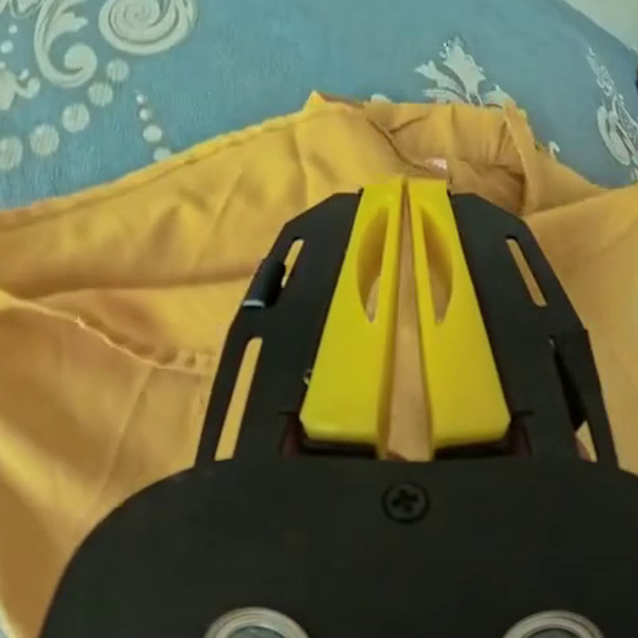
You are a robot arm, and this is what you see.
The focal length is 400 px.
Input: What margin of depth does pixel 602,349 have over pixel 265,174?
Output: approx. 138mm
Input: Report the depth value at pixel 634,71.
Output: approx. 752mm
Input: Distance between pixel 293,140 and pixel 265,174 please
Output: approx. 37mm
